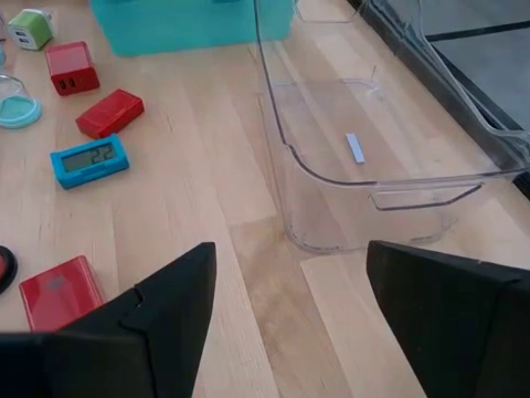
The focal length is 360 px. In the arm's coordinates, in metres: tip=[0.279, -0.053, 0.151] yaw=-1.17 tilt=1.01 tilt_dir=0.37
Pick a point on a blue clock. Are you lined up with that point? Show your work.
Blue clock: pixel (91, 160)
Going straight down, the gripper lands at: (267, 374)
Error right in the picture ≈ -0.165 m
Error up in the picture ≈ 0.177 m
Picture right, in the arm's axes = (cos(yaw), sin(yaw)) = (cos(-1.17), sin(-1.17)) = (0.390, -0.921)
Picture up, in the arm's axes = (-sin(yaw), cos(yaw)) = (0.921, 0.390)
Move = error right * picture right + error up * picture up = -0.165 * (0.390, -0.921) + 0.177 * (0.921, 0.390) = (0.099, 0.221) m
Target = tip + move = (0.279, -0.053) + (0.099, 0.221) = (0.378, 0.168) m
Length of the move = sqrt(0.099^2 + 0.221^2) = 0.242 m
Lined up (within 0.02 m)? 0.242 >= 0.02, so no
